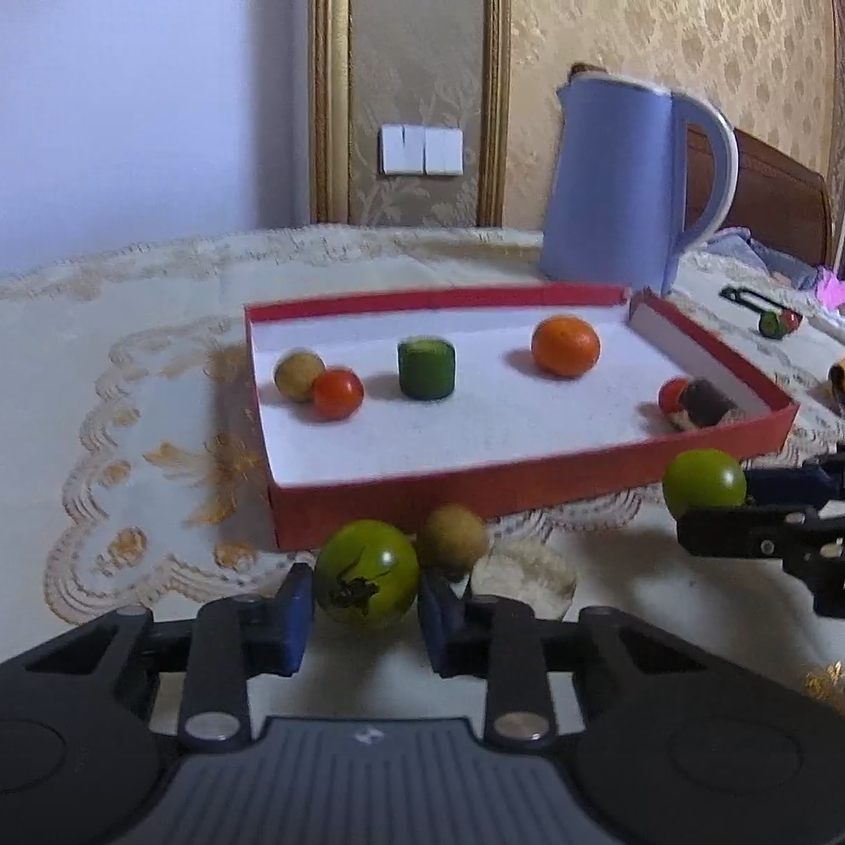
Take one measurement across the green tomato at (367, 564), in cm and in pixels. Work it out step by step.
Real size ~ 3.0 cm
Endpoints: (359, 625), (374, 521)
Size in the image = sqrt((374 - 359)**2 + (625 - 521)**2) = 105 px
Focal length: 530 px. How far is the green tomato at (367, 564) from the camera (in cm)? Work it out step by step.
Distance = focal length * real size / size in the image = 530 * 3.0 / 105 = 15.1 cm
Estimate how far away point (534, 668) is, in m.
0.07
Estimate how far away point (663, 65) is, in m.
0.98
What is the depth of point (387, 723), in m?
0.06
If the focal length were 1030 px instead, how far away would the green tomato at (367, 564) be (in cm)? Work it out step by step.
Distance = focal length * real size / size in the image = 1030 * 3.0 / 105 = 29.4 cm
